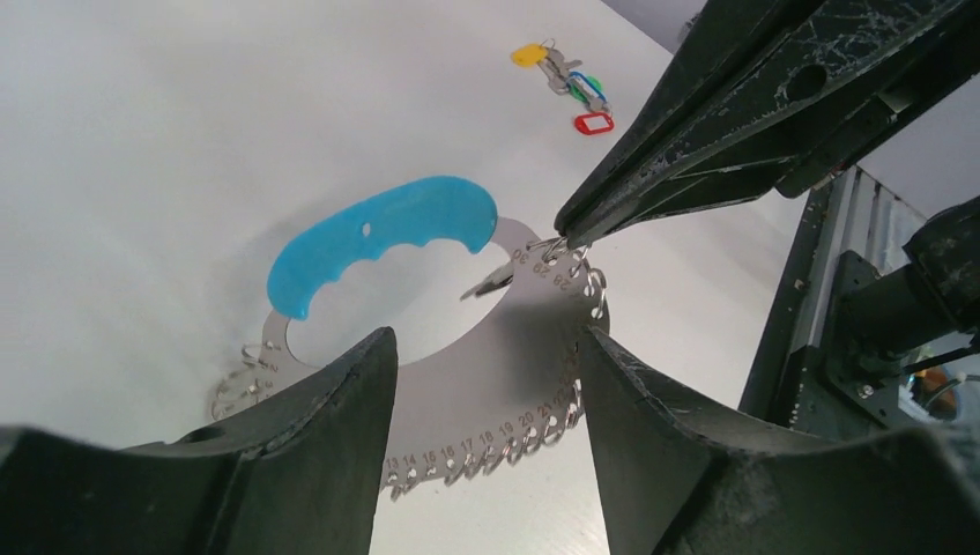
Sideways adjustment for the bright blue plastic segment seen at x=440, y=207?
2.0 cm to the left

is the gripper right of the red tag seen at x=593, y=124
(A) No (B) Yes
(A) No

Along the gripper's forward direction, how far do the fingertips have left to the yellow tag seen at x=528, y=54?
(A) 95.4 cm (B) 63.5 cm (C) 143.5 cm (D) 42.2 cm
(D) 42.2 cm

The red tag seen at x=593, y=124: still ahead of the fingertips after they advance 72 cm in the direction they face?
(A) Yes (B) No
(B) No

